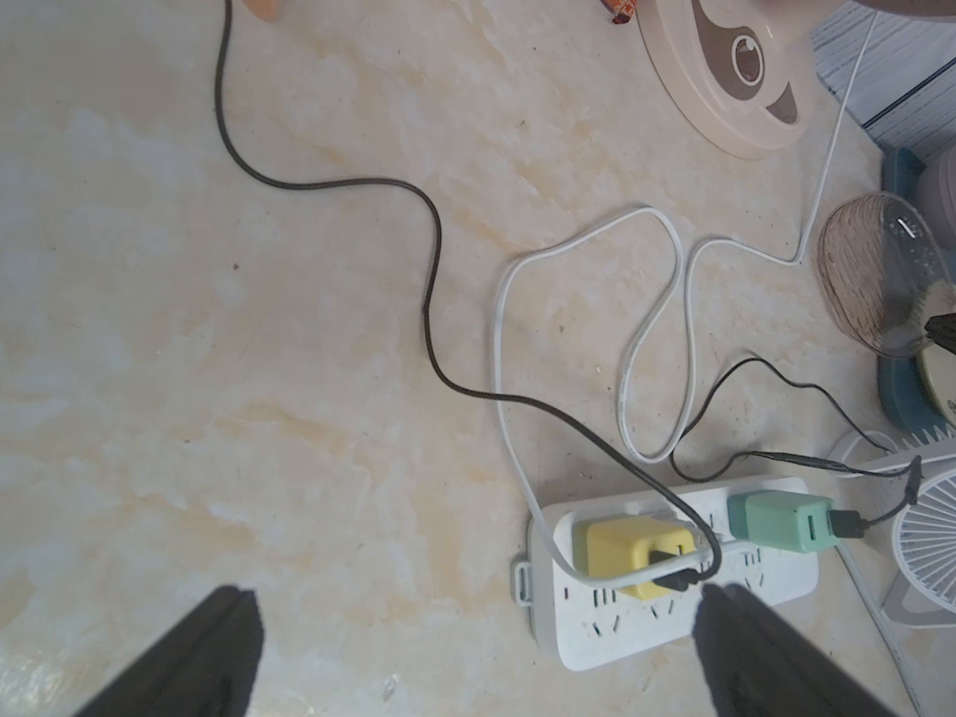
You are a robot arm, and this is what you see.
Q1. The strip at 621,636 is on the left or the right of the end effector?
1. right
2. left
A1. 1

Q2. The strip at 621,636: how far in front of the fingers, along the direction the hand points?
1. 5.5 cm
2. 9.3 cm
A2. 2

